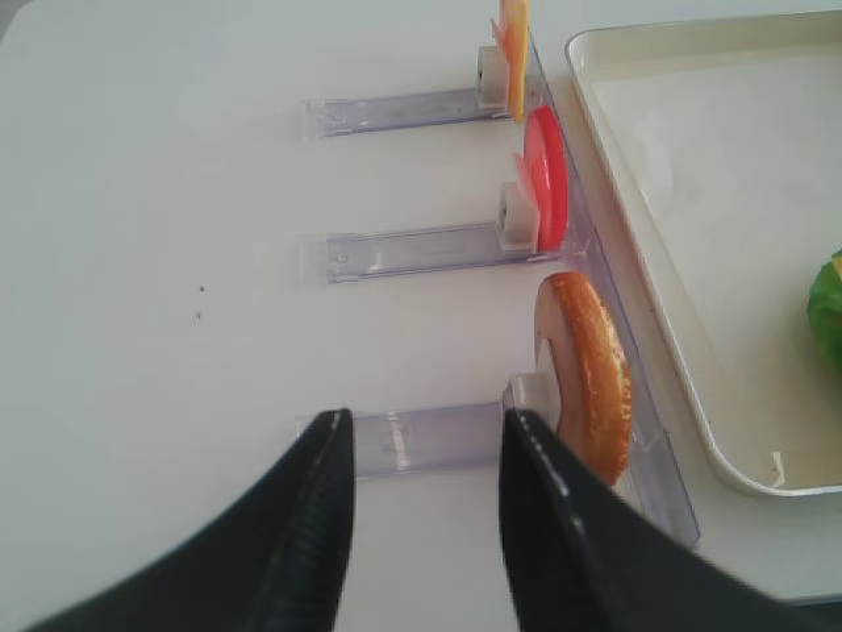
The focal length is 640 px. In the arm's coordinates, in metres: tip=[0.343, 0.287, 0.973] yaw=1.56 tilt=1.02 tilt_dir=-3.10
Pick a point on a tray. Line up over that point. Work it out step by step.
Tray: pixel (715, 119)
Spot straight below the gripper: (464, 627)
Offset right in the image ≈ 0.195 m
Offset up in the image ≈ 0.321 m
Image right, in the arm's axes = (cos(yaw), sin(yaw)) = (cos(1.56), sin(1.56)) = (0.011, 1.000)
Image up, in the arm's axes = (-sin(yaw), cos(yaw)) = (-1.000, 0.011)
Move = offset right · image right + offset up · image up = 0.195 · (0.011, 1.000) + 0.321 · (-1.000, 0.011) = (-0.319, 0.199) m
Target = tip + move = (0.343, 0.287) + (-0.319, 0.199) = (0.024, 0.486) m
Distance to move = √((-0.319)² + 0.199²) = 0.376 m
Lined up before moving (within 0.02 m)? 0.376 ≥ 0.02, so no
